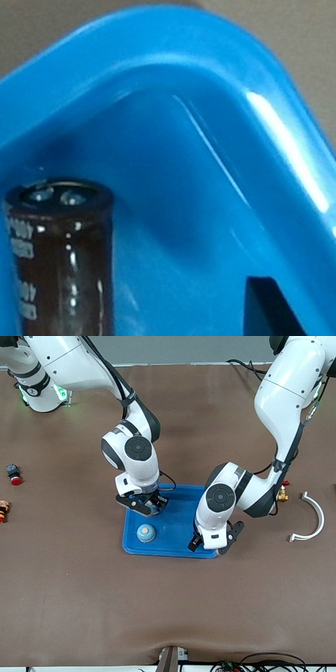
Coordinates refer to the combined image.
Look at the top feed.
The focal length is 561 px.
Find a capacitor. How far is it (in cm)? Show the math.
Position in the image: (61, 299)
Opposite edges: (19, 306), (113, 304)
Size in the image = sqrt((113 - 19)^2 + (306 - 304)^2) = 94 px
True size: about 2.4 cm
Depth = focal length * true size / size in the image = 561 * 2.4 / 94 = 14.3 cm
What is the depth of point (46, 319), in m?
0.140
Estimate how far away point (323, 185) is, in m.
0.135
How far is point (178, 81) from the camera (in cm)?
14.3
